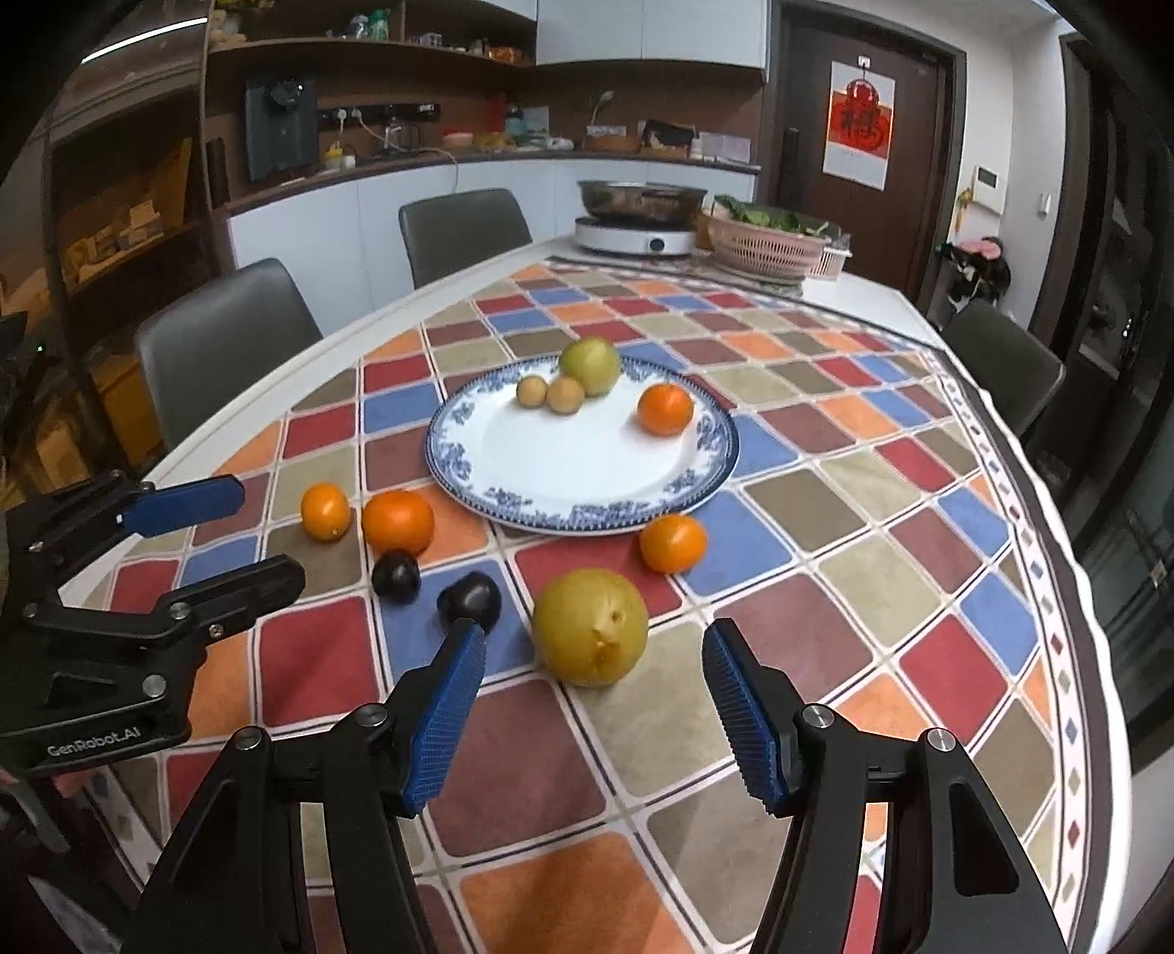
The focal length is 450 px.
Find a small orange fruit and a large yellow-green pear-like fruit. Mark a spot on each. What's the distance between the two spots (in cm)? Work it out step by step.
Small orange fruit: pixel (673, 541), depth ≈ 22.3 cm
Large yellow-green pear-like fruit: pixel (591, 628), depth ≈ 16.3 cm
Difference across the image ≈ 4.9 cm
Depth difference = 22.3 - 16.3 = 6.0 cm
Total distance = √(difference across the image² + depth difference²) = √(4.9² + 6.0²) = 7.7 cm
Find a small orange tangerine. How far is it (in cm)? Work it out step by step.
Pixel: (665, 409)
Edge pixels: (635, 410), (693, 410)
Apparent span = 693 - 635 = 58 px
Real span ≈ 4.1 cm
Depth = focal length · real span / apparent span = 450 · 4.1 / 58 = 31.8 cm
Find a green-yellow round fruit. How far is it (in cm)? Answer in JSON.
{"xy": [589, 365], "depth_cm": 33.6}
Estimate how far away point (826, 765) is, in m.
0.06
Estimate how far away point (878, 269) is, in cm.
178.5
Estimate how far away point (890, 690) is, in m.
0.18
